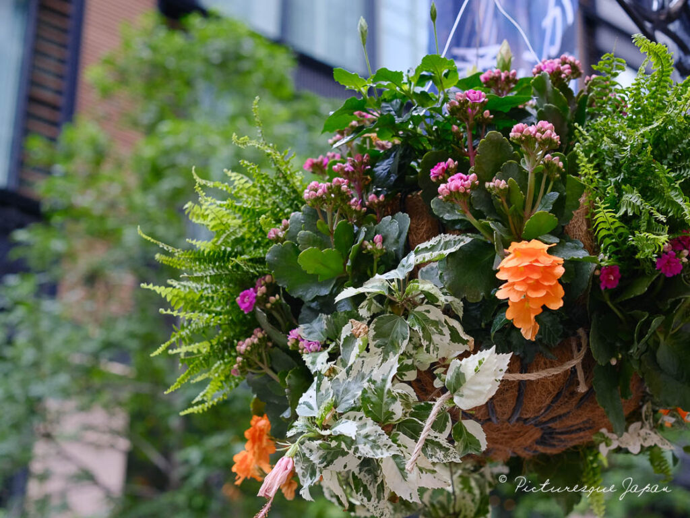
How far away does the orange ruffled flower at (x=529, y=284) sit from the point where this was shot? In centimetres, please. Tell me briefly.
It's about 85.3 cm away.
Depth estimate for the variegated leaf at (x=476, y=377), please. In centimetres, please. Tell me briefly.
Roughly 86.6 cm.
How far off is the twine rope at (x=509, y=377) from whoever took this picture? In centimetres, please. Tell me briefly.
It's about 91.9 cm away.
How far is the woven coconut fiber liner at (x=537, y=384) from me, looking through this camera? In centimetres, please. Tell me briefly.
97.5 cm from the camera.
The dark green leaf at (x=609, y=395): more than 70 cm from the lens or not? Write 1 for yes and 0 for no.
1
How far back from the lens is the green fern frond at (x=608, y=228)? In centimetres, please. Tell me briefly.
Around 91.9 cm.
Tell me whether the surface at (x=289, y=254) is closer to the camera than the surface at (x=511, y=22). Write 1 for yes and 0 for no.
1
